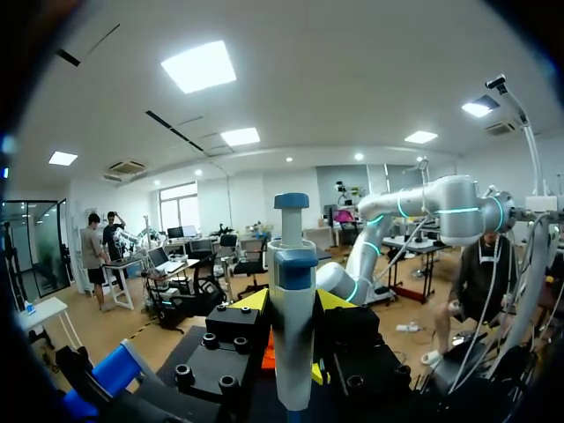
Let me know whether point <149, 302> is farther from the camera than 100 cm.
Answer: yes
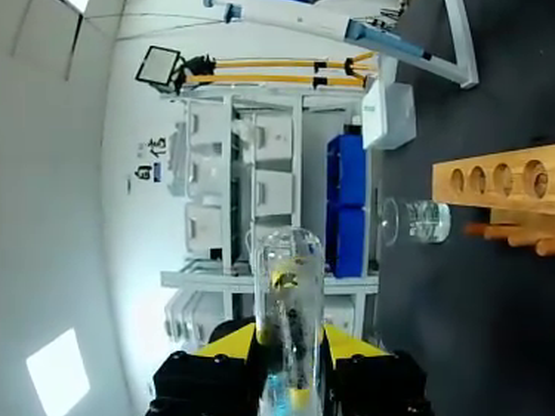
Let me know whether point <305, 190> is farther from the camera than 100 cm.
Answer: yes
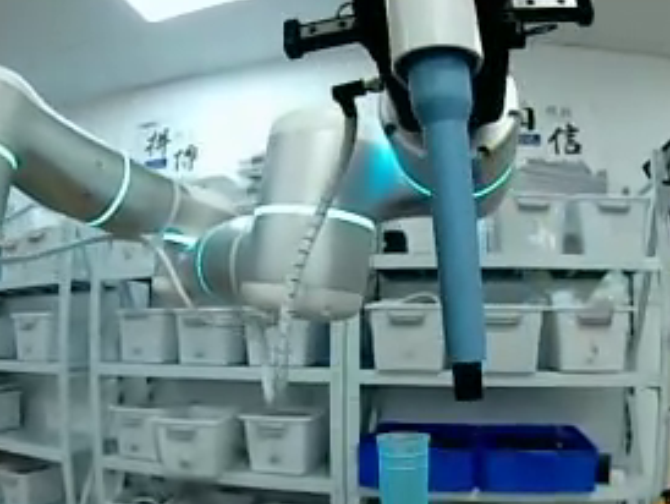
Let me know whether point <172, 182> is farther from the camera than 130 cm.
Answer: no
